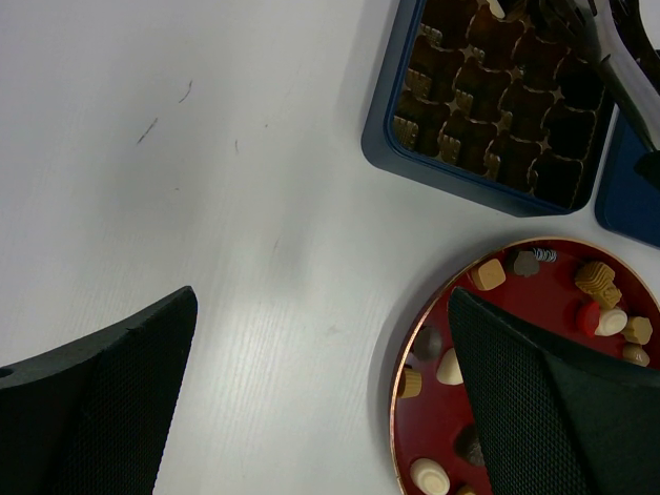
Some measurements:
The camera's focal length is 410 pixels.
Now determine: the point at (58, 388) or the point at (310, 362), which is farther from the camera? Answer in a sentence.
The point at (310, 362) sits farther back.
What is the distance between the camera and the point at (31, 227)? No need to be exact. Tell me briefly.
Looks like 11 in.
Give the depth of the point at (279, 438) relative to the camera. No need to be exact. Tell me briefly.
About 13 in from the camera.
